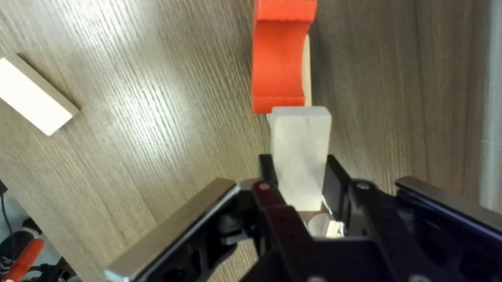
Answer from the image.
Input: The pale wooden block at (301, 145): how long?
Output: It's 6.0 centimetres long.
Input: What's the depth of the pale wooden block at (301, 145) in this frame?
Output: Roughly 15.4 centimetres.
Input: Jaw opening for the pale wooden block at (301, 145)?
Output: I'd estimate 2.9 centimetres.
